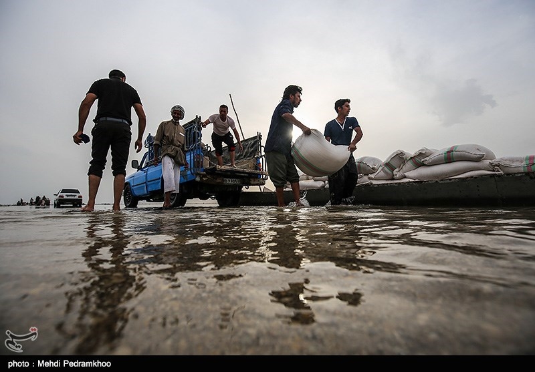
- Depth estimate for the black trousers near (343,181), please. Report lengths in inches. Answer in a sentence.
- The estimated depth of the black trousers near (343,181) from the camera is 173.8 inches.
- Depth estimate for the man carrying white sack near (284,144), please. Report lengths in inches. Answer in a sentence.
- The estimated depth of the man carrying white sack near (284,144) from the camera is 168.9 inches.
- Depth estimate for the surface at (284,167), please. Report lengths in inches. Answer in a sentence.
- The estimated depth of the surface at (284,167) from the camera is 169.6 inches.
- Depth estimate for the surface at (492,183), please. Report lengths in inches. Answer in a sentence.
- The estimated depth of the surface at (492,183) from the camera is 147.1 inches.
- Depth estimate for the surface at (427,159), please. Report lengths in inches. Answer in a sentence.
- The estimated depth of the surface at (427,159) from the camera is 201.4 inches.
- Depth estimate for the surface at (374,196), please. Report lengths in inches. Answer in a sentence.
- The estimated depth of the surface at (374,196) from the camera is 197.1 inches.
